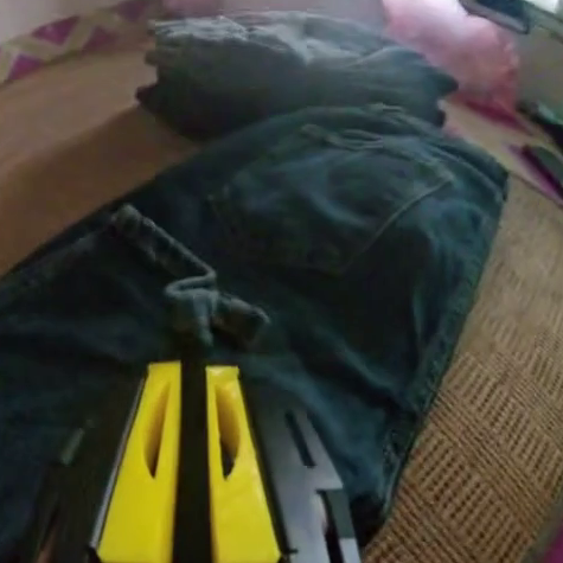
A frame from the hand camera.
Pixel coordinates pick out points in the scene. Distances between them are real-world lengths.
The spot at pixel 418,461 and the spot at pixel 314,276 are 13.4 cm apart.
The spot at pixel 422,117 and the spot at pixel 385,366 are 40.5 cm apart.
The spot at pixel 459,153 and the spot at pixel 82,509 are 45.7 cm apart.
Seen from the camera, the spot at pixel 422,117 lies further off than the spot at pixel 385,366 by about 25.0 cm.
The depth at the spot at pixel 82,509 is 5.2 cm.
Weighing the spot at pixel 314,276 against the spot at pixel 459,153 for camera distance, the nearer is the spot at pixel 314,276.
